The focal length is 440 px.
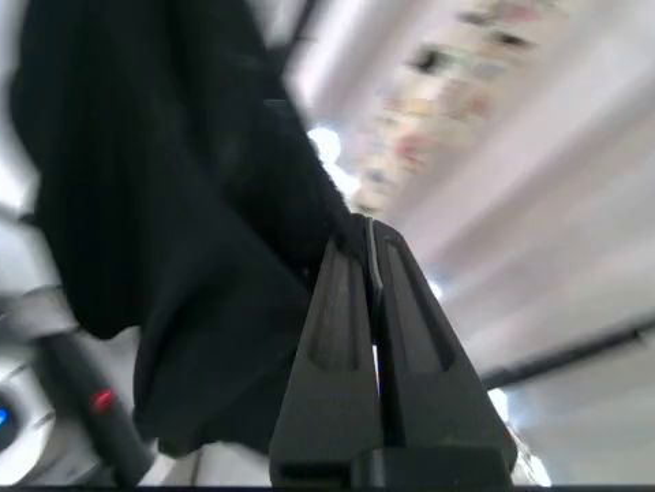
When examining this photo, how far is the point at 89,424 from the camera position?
66.8 cm

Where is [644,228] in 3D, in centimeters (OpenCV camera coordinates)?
(68.9, -3.7, 94.0)

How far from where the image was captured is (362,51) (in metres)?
1.309

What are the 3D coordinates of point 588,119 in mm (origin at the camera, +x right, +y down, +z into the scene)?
(573, -277, 950)

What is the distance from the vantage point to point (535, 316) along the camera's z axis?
1200mm

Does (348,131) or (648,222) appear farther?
(348,131)

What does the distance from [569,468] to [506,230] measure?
719mm

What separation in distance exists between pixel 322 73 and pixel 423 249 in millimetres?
669

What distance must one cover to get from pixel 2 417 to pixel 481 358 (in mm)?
1224

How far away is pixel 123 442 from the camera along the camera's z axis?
668 millimetres

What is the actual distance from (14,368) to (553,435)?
135.0 cm

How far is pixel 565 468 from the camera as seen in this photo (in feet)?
4.117

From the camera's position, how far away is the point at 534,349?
1226mm

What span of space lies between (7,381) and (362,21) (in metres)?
1.214

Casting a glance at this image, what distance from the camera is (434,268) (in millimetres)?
1406

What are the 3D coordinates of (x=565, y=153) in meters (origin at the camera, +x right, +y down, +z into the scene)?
(0.554, -0.214, 1.010)

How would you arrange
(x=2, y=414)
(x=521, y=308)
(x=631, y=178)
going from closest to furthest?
(x=2, y=414)
(x=631, y=178)
(x=521, y=308)

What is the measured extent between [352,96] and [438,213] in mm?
472

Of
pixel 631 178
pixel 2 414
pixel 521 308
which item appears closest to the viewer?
pixel 2 414

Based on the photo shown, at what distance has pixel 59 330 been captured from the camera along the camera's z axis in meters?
0.719

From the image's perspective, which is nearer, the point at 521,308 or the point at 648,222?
the point at 648,222

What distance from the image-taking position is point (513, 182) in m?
1.129
